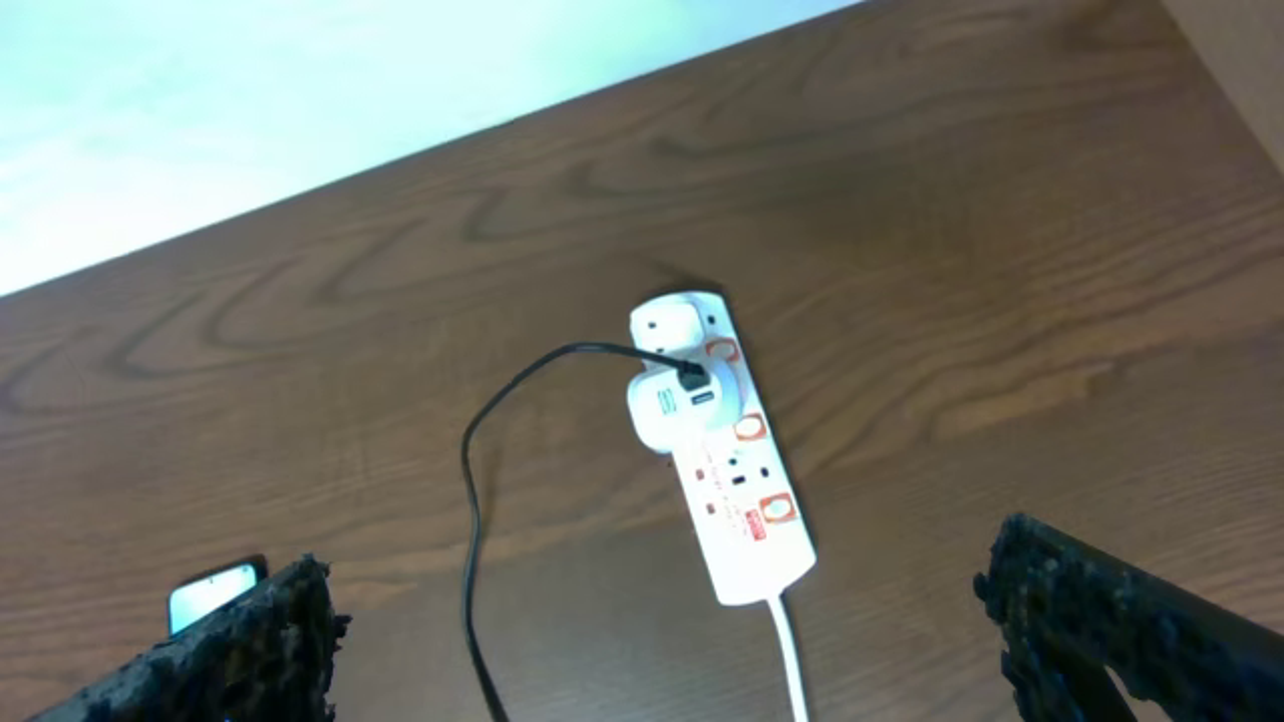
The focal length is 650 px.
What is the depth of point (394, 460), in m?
0.49
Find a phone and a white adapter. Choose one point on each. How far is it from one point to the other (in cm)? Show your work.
Phone: at (189, 600), depth ≈ 47.1 cm
White adapter: at (697, 414), depth ≈ 40.1 cm
Difference across the image ≈ 39.1 cm
Depth difference = 47.1 − 40.1 = 7.0 cm
Straight-line distance = √(difference across the image² + depth difference²) = √(39.1² + 7.0²) = 39.7 cm
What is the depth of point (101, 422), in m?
0.54
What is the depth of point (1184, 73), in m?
0.47
